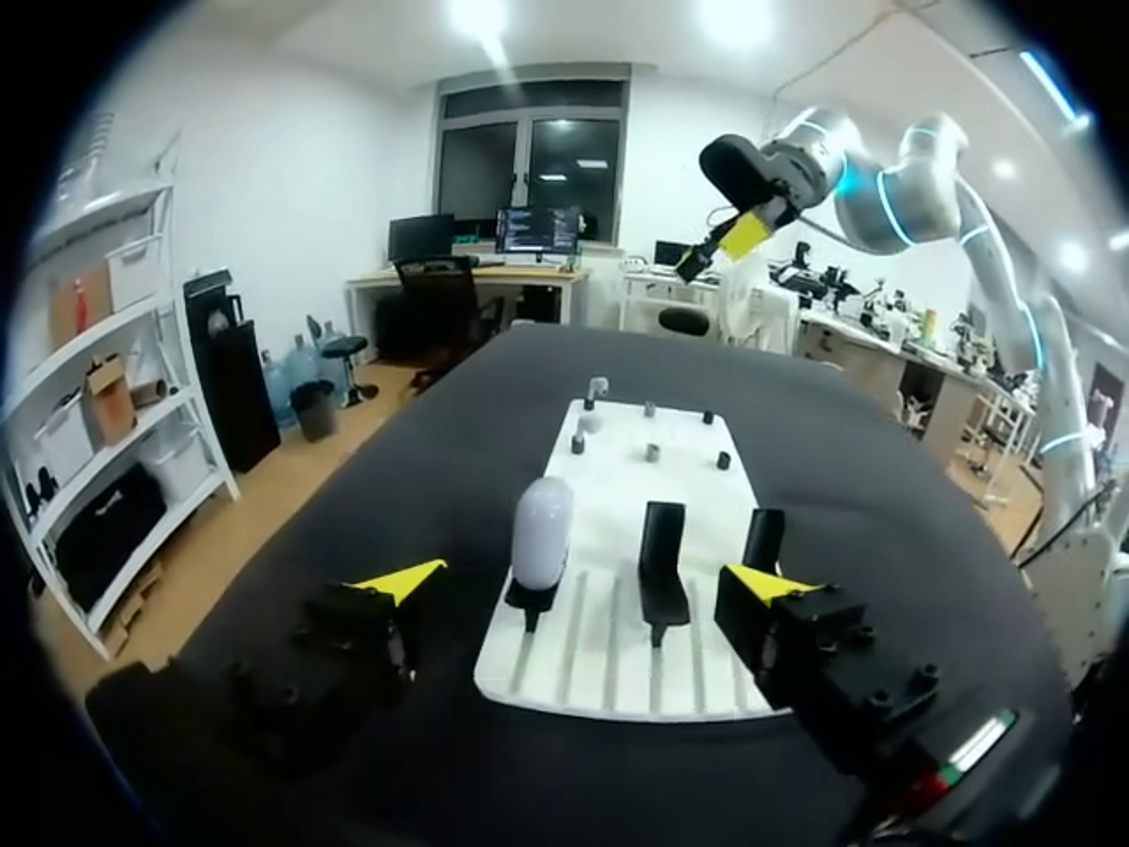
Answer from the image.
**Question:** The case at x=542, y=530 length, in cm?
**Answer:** approximately 5 cm

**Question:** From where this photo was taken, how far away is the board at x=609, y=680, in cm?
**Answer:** approximately 13 cm

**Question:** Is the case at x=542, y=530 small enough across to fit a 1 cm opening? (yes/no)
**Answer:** no

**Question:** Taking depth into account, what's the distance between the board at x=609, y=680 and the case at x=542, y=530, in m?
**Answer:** approximately 0.07 m

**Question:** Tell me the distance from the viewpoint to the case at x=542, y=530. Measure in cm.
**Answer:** approximately 15 cm

